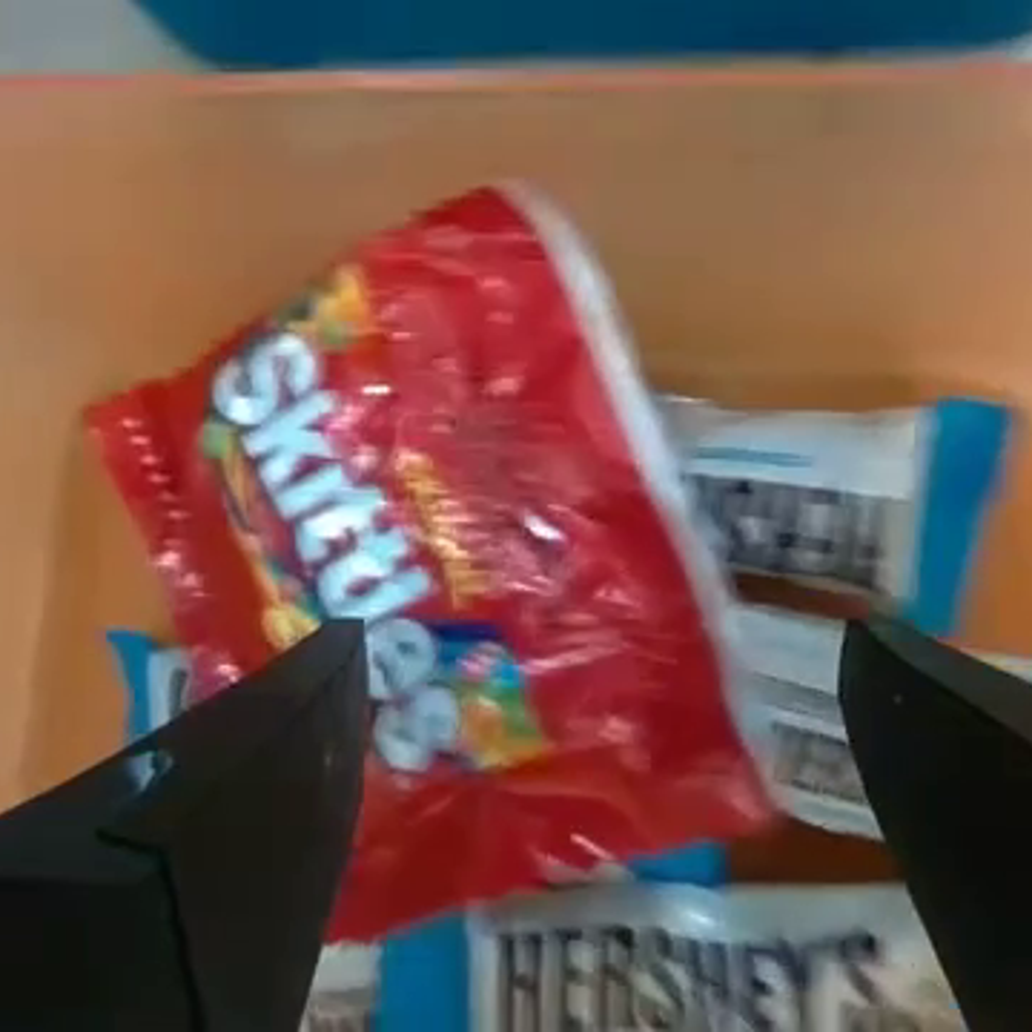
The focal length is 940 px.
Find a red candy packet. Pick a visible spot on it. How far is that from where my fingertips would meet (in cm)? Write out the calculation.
Where the fingertips would meet: pixel (633, 669), depth ≈ 10.9 cm
Red candy packet: pixel (531, 543), depth ≈ 11.6 cm
Ahead = object depth − fingertip depth = 11.6 − 10.9 = 0.7 cm
Right of the fingertips ≈ -1.2 cm
Down from the fingertips ≈ -1.4 cm
Straight-line distance = √(ahead² + right² + down²) = √(0.7² + (-1.2)² + (-1.4)²) = 2.0 cm
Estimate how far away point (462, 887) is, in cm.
12.0
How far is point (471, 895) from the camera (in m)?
0.120
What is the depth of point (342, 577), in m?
0.119
